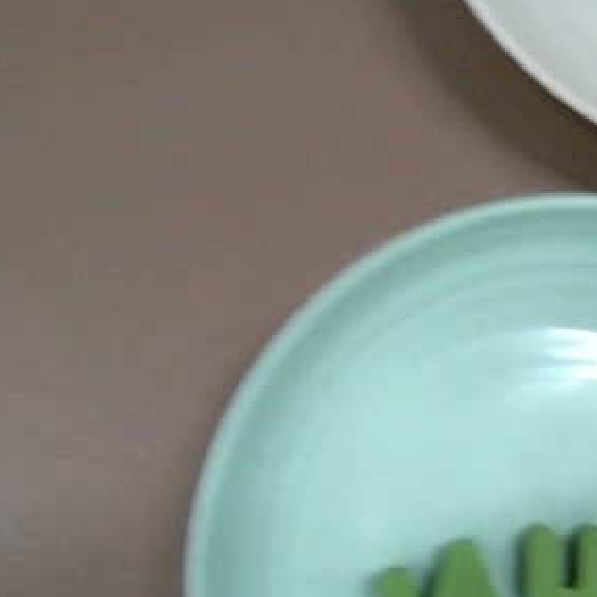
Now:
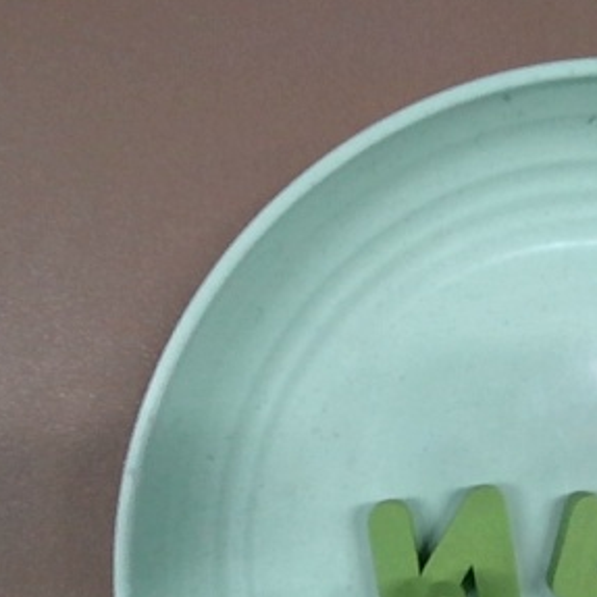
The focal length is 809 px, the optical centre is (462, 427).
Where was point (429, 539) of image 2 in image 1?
[426, 589]
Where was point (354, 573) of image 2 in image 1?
out of view
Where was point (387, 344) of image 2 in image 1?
[359, 449]
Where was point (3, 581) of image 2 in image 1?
out of view
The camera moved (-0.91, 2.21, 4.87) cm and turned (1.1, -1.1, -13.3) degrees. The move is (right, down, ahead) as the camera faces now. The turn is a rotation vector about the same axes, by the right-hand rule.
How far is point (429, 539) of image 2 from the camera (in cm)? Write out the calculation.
Same point in image 1: (426, 589)
Lens distortion: small
With the camera's turn undone = (426, 589) rotated by (-1.1, 1.1, 13.3) degrees = (403, 594)
Parallax in y = 594 - 539 = 55 px
Pixels from centre = 594 - 427 = 167 px
Depth = (focal length · move down - pixels from centre · move ahead) / parallax = (809 · 2.21 - 167 · 4.87) / 55 = (1787.89 - 813.29) / 55 = 974.6 / 55 = 17.7 cm
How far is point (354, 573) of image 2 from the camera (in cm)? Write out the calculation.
Same point in image 1: out of view, so can't triangulate
Depth by eye ≈ 17.6 cm
